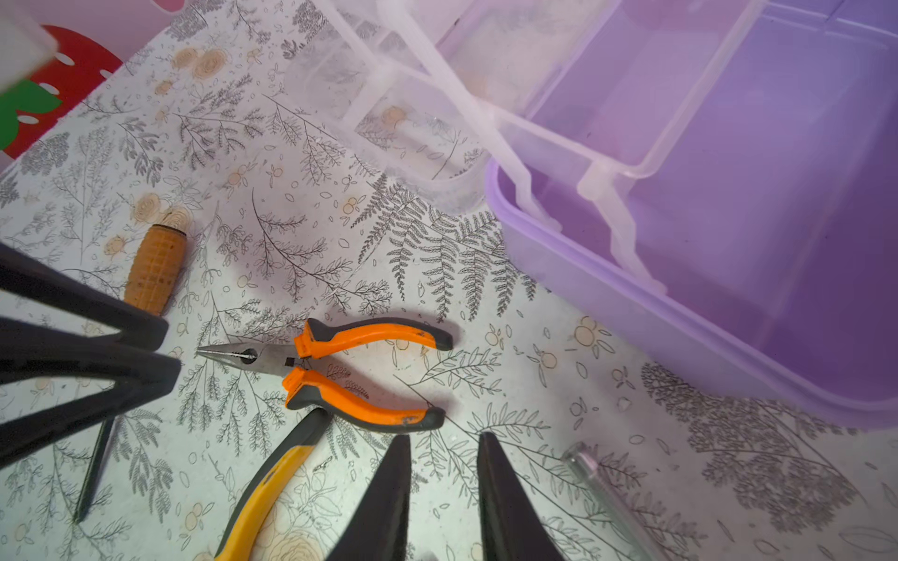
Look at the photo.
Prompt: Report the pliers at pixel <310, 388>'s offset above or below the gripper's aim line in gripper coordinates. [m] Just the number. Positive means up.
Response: -0.05

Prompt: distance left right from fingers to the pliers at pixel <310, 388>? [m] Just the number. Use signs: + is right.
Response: -0.07

